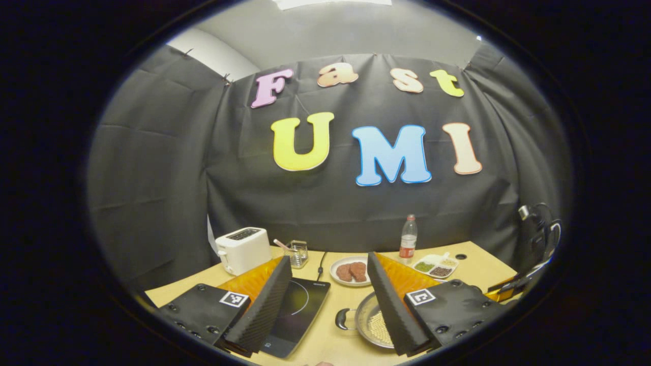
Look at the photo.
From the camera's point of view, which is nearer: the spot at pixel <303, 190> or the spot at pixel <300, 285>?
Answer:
spot at pixel <300, 285>
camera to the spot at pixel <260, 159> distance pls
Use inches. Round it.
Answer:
32
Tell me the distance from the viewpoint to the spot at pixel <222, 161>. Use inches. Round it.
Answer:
35
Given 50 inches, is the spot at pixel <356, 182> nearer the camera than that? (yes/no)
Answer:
Yes.
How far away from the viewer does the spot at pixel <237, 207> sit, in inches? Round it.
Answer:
34
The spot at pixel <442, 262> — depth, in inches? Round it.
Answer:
18
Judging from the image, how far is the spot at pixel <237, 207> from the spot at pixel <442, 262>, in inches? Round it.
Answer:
43
